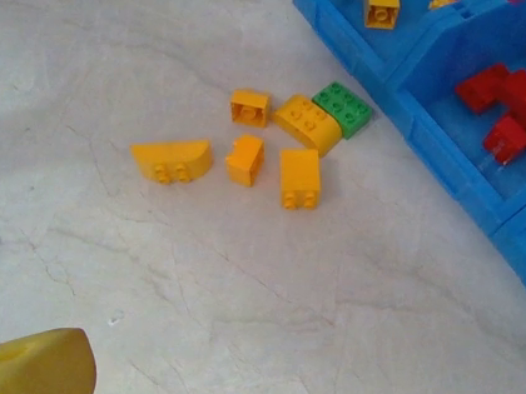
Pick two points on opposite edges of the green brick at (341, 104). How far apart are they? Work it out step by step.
True size ≈ 5.1 cm
Edges: (326, 87), (361, 126)
Size in the image = √((361 − 326)² + (126 − 87)²) = 52 px
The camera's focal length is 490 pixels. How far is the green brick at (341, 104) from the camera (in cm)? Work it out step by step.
Distance = focal length × true size / size in the image = 490 × 5.1 / 52 = 48.1 cm
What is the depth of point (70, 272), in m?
0.373
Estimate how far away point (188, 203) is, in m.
0.411
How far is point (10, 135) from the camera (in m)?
0.425
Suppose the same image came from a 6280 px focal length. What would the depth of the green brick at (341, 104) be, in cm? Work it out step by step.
Distance = focal length × true size / size in the image = 6280 × 5.1 / 52 = 615.9 cm
